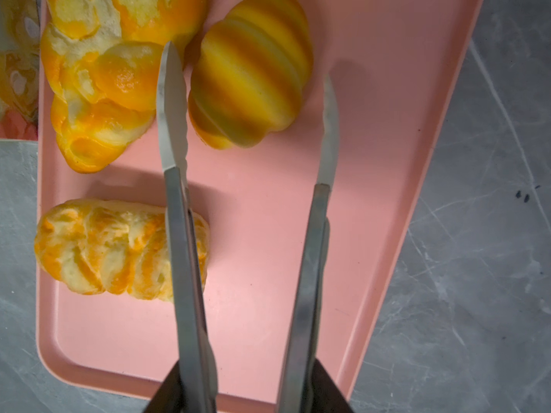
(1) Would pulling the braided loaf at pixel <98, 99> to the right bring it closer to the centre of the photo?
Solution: yes
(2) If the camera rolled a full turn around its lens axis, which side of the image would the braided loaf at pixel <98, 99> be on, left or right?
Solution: left
